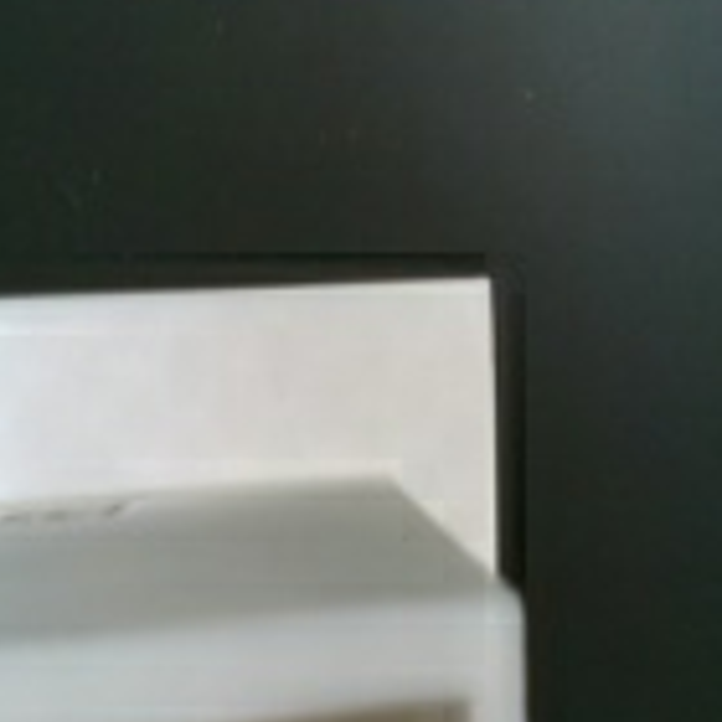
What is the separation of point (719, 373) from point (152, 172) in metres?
0.131

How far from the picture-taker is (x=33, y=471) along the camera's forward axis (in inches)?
5.74

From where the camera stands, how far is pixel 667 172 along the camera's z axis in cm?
18.6

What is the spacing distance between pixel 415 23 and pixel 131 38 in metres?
0.060

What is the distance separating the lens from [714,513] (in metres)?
0.188

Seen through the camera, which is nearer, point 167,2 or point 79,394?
point 79,394

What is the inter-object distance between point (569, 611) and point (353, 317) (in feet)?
0.233

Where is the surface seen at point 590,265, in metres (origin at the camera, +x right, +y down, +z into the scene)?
(0.053, -0.012, 0.185)

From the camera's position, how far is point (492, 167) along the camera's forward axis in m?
0.182

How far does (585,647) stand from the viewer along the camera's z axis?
186 mm

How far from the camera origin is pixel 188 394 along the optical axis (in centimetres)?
14.8

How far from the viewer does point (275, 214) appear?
178mm

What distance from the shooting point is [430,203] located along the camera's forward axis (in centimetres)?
18.1

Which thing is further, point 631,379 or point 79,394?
point 631,379

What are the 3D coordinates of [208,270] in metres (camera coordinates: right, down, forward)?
(-0.033, -0.011, 0.177)

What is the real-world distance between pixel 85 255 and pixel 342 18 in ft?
0.202

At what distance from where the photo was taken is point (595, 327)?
185 mm

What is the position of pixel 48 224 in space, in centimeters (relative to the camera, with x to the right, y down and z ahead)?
(-6.5, -1.6, 17.5)

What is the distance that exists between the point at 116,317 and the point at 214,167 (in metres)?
0.038
